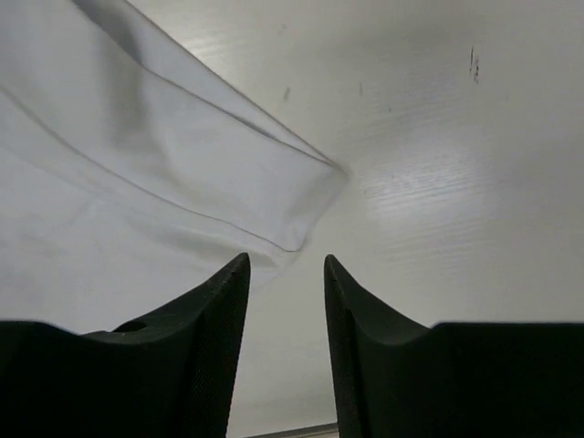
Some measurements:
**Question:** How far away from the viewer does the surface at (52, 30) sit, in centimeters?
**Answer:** 20.9 centimeters

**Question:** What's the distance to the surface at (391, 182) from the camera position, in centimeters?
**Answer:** 26.0 centimeters

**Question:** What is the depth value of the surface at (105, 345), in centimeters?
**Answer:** 4.2 centimeters

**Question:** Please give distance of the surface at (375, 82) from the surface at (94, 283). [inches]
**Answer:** 10.4 inches

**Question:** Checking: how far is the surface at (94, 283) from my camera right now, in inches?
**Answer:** 11.4 inches

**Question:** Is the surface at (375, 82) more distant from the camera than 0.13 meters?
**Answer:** yes

